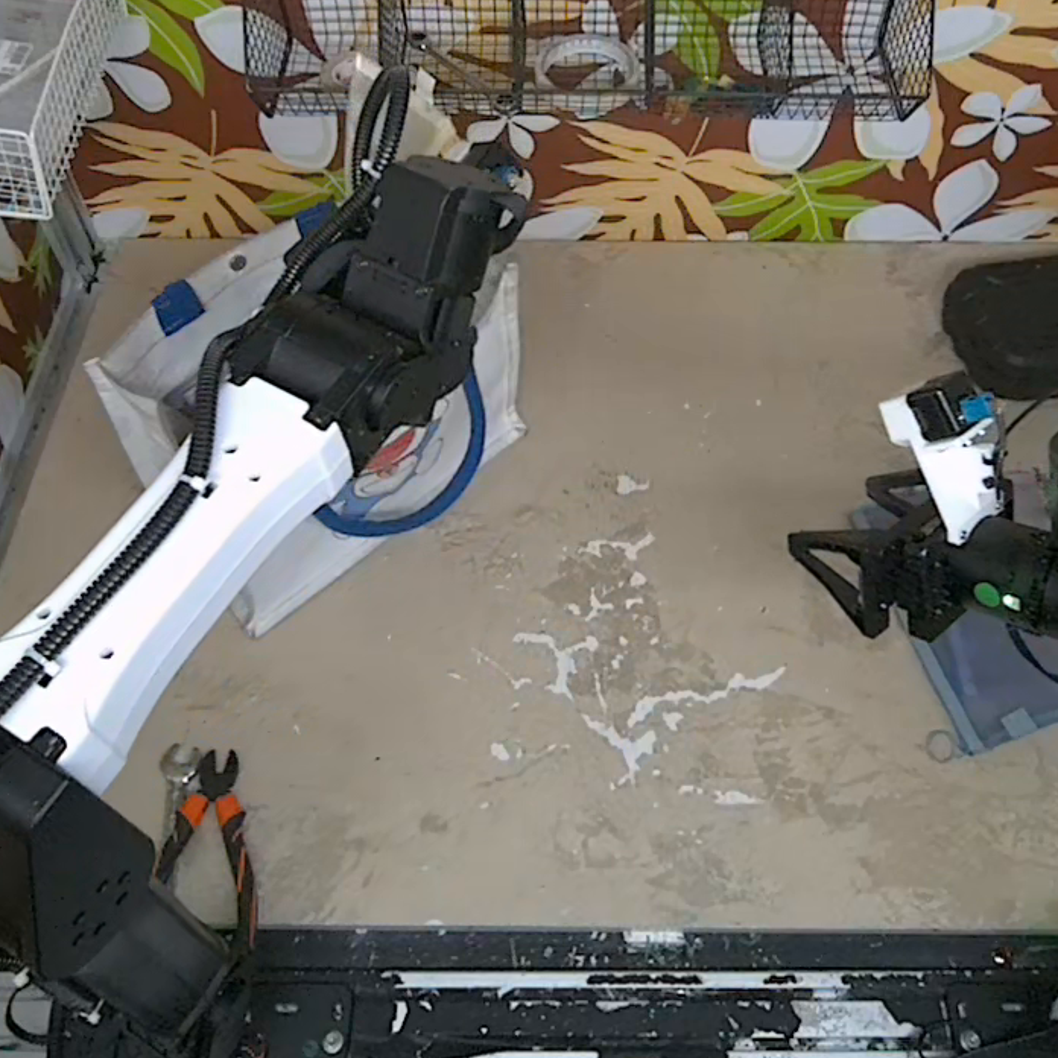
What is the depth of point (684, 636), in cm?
94.9
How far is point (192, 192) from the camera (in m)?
1.221
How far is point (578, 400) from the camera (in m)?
1.094
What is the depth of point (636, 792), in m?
0.870
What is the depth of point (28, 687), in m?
0.429
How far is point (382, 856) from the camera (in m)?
0.839
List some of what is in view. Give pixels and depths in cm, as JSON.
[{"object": "orange handled pliers", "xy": [215, 776], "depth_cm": 87.2}]
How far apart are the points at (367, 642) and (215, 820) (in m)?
0.181
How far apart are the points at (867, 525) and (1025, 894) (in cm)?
38.4
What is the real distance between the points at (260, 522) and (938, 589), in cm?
38.7
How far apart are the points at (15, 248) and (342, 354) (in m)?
0.764
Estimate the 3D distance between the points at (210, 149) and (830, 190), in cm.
66.9
